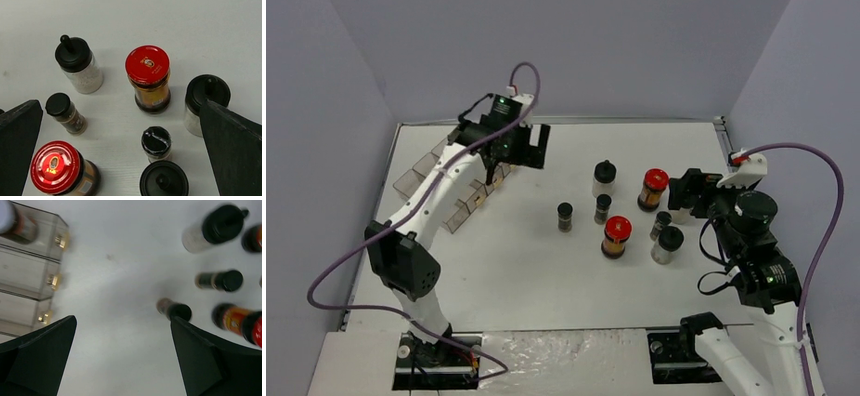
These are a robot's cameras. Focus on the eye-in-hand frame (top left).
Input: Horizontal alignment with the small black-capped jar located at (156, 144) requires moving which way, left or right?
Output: Easy: right.
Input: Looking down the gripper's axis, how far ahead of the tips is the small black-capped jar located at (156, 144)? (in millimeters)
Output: I'd say 75 millimetres.
